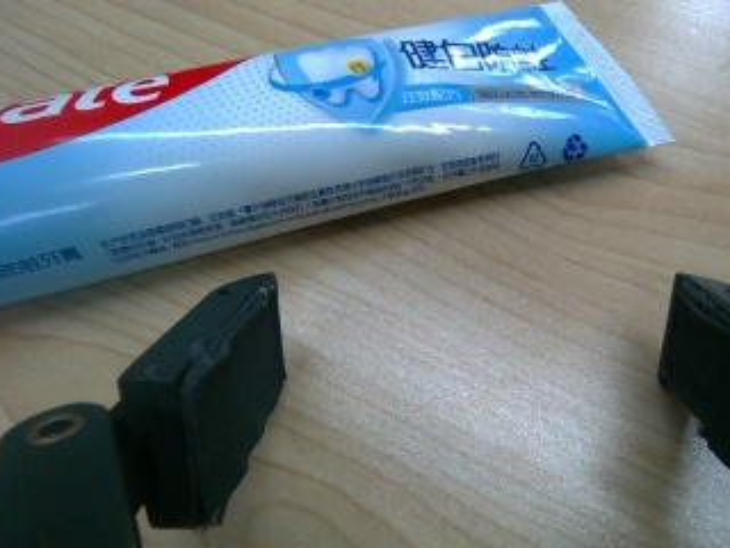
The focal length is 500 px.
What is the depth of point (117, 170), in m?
0.092
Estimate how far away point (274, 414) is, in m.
0.101
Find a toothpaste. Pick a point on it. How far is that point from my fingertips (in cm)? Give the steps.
Where the fingertips would meet: at (467, 302), depth ≈ 11.2 cm
Toothpaste: at (110, 179), depth ≈ 9.2 cm
Forward = object depth − fingertip depth = 9.2 − 11.2 = -2.0 cm
Right of the fingertips ≈ -6.8 cm
Down from the fingertips ≈ -2.4 cm
Total distance = √(forward² + right² + down²) = √((-2.0)² + (-6.8)² + (-2.4)²) = 7.5 cm
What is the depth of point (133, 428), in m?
0.057
